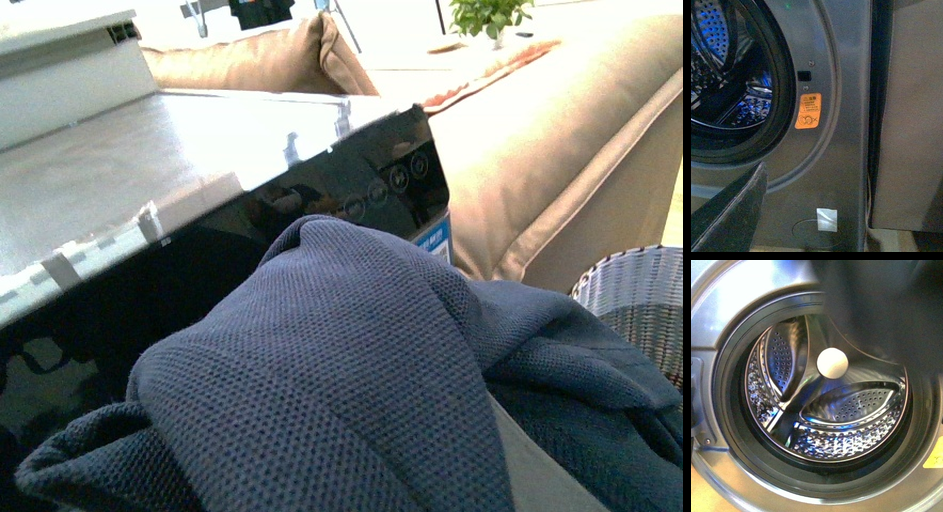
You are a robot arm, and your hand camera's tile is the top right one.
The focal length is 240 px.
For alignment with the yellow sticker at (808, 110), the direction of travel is left.
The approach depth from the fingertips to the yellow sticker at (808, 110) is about 22.9 cm.
